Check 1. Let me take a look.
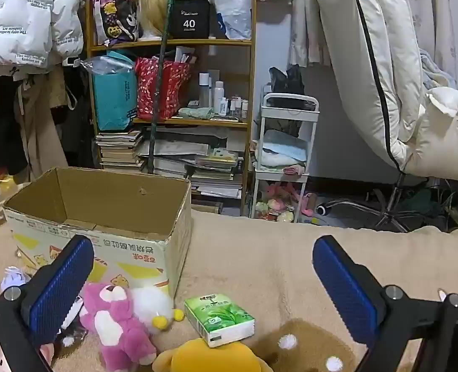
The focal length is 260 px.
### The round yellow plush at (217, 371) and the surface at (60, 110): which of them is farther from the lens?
the surface at (60, 110)

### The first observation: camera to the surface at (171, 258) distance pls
approximately 274 millimetres

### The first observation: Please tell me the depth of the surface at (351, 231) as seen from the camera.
approximately 464 millimetres

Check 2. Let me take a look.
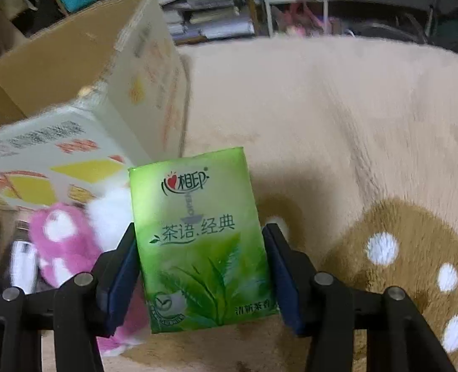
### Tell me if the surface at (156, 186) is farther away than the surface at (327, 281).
yes

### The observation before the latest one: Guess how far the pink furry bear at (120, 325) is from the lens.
approximately 229 millimetres

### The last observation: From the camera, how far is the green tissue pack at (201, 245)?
approximately 98 millimetres

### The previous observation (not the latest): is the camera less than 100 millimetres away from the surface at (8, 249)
no

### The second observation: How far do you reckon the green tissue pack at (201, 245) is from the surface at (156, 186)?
approximately 31 millimetres

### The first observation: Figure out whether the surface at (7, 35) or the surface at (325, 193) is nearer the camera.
the surface at (7, 35)

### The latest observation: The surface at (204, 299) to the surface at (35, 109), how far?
approximately 328 millimetres

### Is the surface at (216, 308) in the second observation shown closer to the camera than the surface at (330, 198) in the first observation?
yes

